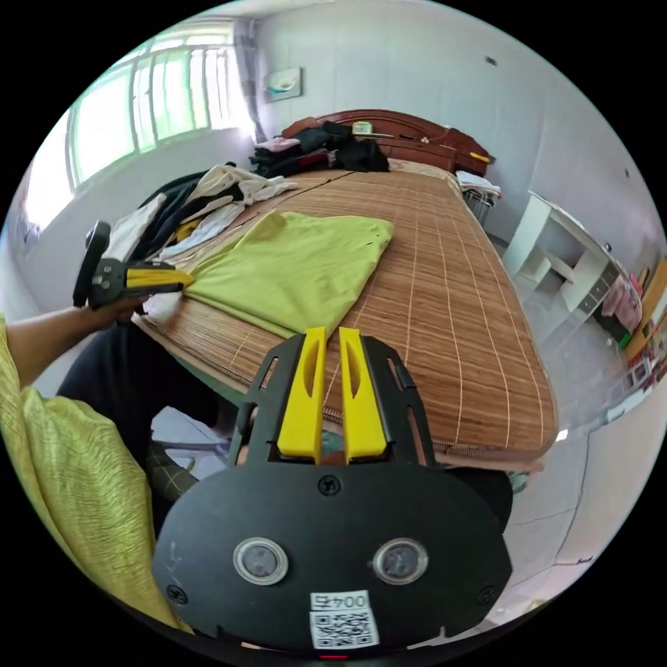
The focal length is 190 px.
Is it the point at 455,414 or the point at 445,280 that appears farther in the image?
the point at 445,280

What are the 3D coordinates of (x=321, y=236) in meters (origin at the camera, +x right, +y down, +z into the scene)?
(-0.032, -0.230, 0.408)

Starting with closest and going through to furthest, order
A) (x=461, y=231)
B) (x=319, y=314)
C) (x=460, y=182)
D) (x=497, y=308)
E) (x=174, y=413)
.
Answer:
(x=319, y=314)
(x=497, y=308)
(x=461, y=231)
(x=174, y=413)
(x=460, y=182)

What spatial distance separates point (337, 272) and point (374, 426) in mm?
290

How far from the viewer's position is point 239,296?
26.4cm

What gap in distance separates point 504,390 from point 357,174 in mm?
1465

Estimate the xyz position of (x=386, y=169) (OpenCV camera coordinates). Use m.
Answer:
(0.428, -1.403, 1.226)

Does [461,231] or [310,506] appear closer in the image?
[310,506]

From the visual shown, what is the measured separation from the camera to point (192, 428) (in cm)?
66.1

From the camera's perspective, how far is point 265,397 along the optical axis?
7.4 centimetres

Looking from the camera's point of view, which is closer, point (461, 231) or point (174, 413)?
point (461, 231)

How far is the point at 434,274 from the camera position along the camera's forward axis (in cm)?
34.1

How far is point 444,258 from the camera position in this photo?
38.1cm

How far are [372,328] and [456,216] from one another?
0.71m

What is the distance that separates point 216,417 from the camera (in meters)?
0.62

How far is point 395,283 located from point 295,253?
0.665 feet

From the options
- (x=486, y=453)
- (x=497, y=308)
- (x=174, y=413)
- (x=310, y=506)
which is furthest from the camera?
(x=174, y=413)

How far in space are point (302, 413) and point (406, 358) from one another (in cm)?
16.5

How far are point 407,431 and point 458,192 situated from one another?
1570 millimetres

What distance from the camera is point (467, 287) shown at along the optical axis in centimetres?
31.6

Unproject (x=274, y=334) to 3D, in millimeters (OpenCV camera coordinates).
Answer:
(-73, -4, 224)

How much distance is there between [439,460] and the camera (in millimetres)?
150

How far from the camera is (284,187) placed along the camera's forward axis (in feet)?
2.32
